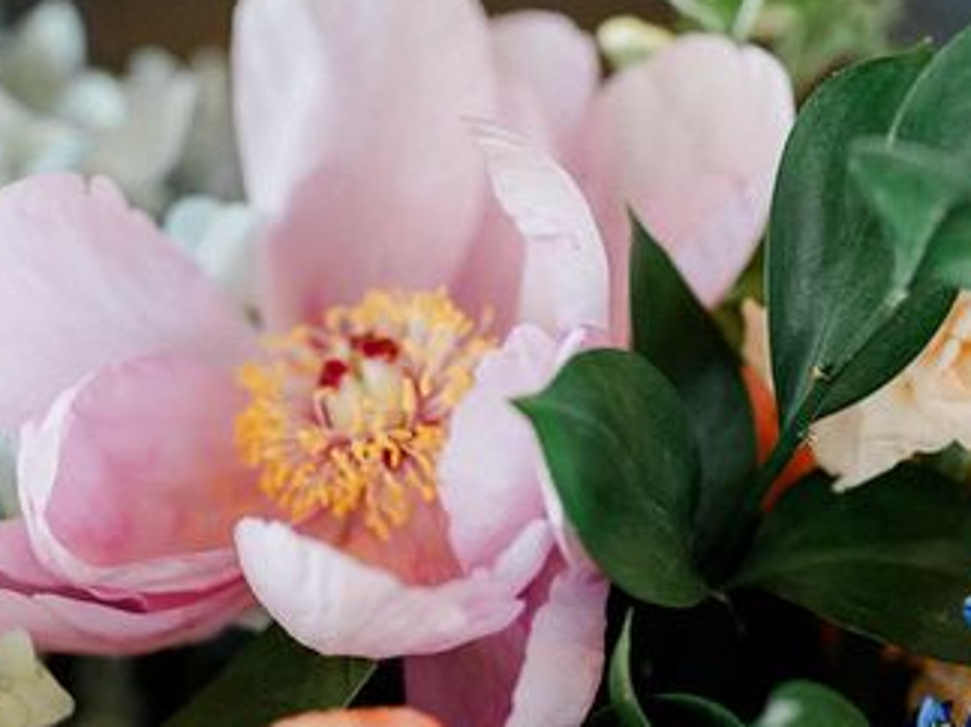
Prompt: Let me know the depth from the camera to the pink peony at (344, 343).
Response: About 26.2 inches

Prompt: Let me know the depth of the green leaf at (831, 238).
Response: About 24.9 inches

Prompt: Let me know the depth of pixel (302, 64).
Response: About 26.5 inches

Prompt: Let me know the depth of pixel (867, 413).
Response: About 25.1 inches

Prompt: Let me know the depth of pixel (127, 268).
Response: About 25.9 inches

